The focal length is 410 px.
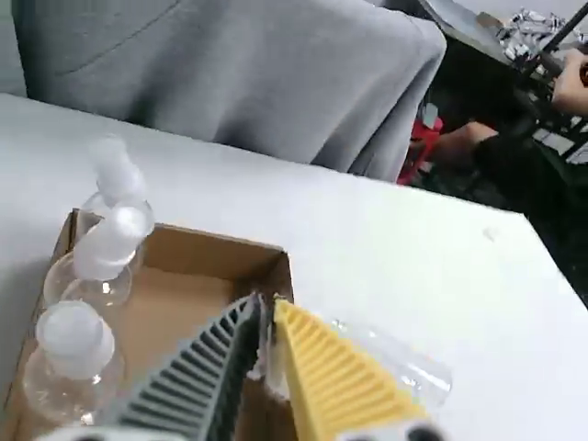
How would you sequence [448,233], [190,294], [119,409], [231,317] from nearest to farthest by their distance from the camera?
[119,409]
[231,317]
[190,294]
[448,233]

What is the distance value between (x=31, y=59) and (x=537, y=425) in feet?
1.901

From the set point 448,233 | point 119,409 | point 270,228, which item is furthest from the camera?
point 448,233

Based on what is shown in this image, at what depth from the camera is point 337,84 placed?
43.5cm

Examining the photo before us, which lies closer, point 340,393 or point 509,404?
point 340,393

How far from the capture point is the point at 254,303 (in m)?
0.118

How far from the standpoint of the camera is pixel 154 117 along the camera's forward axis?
1.423 feet

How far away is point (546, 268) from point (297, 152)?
0.368m

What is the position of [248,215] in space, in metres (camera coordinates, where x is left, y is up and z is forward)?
(0.046, 0.007, 0.403)

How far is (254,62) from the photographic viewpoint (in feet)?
1.338

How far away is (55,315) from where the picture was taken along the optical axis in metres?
0.147

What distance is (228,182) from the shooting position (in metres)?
0.424

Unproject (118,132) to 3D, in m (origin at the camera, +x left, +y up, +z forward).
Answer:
(0.175, 0.089, 0.412)

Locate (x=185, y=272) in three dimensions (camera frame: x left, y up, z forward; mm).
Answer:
(88, -39, 330)

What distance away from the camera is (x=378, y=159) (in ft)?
1.709

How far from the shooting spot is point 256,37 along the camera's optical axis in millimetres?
393

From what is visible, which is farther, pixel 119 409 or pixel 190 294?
pixel 190 294

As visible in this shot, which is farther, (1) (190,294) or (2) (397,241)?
(2) (397,241)

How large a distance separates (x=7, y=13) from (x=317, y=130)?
1.020ft

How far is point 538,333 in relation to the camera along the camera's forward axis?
17.92 inches

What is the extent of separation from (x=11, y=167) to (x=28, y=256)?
0.296 ft

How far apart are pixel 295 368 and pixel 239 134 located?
39.0cm
